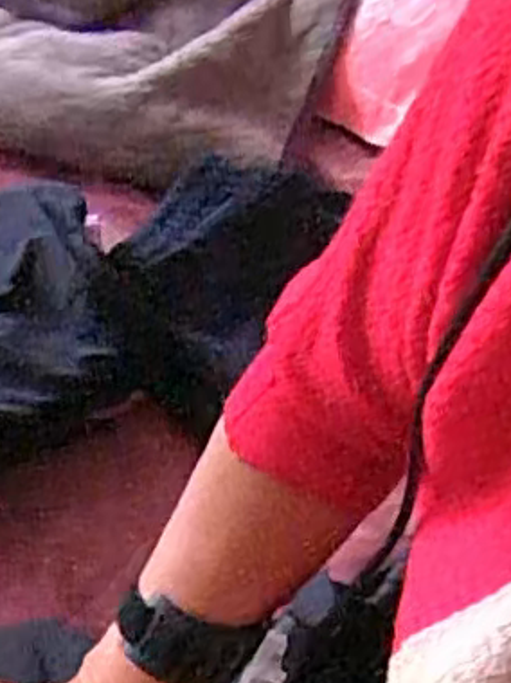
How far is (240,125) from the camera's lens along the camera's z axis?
0.998 m

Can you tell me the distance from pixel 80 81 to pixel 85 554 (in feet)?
1.529

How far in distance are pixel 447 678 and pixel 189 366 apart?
0.462 meters

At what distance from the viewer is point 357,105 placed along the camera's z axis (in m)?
1.018

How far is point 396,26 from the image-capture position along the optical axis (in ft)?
3.368

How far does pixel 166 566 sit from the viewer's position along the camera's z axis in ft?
1.504

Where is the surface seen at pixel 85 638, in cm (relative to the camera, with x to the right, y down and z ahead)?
(-10.9, 19.1, 62.3)

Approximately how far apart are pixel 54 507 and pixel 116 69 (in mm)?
457

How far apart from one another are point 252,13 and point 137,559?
54.9 cm

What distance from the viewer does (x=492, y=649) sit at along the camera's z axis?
0.297 m

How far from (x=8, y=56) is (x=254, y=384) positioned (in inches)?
25.39

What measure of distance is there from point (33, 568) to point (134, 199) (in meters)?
0.396

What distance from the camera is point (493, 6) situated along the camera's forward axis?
0.949 ft

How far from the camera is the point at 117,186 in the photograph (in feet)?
3.149

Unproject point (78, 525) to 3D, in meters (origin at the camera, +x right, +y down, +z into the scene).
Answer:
(-0.129, 0.133, 0.718)

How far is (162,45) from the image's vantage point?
1.058 m

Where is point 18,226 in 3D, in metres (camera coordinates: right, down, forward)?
(-0.182, -0.086, 0.781)

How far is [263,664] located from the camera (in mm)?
447
